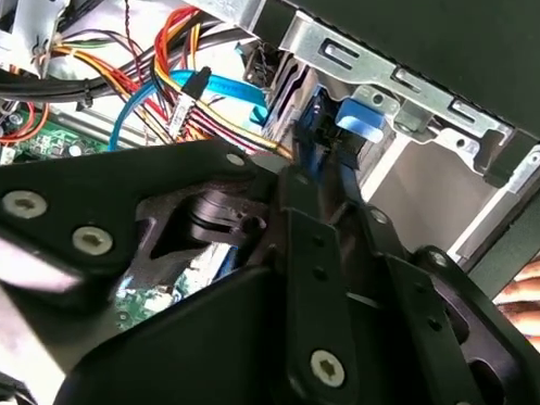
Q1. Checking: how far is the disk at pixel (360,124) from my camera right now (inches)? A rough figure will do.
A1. 6 in

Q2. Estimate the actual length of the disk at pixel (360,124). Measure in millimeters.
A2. 17 mm

